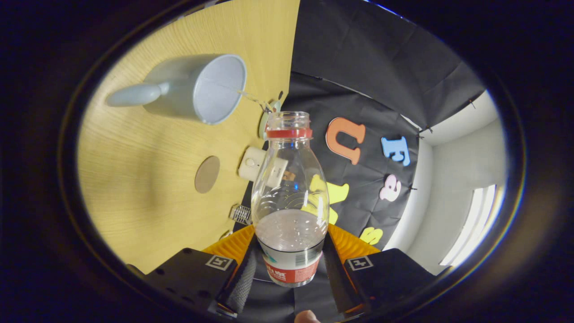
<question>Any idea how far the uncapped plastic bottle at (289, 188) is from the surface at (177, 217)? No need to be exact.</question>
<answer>12 inches</answer>
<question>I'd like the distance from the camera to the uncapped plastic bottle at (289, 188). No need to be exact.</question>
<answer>4 inches</answer>
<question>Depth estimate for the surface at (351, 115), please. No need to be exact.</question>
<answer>38 inches</answer>
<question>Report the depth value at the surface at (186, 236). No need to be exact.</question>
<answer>11 inches</answer>
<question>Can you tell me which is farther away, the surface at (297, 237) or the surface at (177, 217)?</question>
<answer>The surface at (177, 217)</answer>
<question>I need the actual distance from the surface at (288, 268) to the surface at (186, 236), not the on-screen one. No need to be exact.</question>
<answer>13 inches</answer>
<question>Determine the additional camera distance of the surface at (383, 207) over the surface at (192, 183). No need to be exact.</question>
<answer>28 inches</answer>
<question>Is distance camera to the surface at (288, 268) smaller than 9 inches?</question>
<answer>Yes</answer>
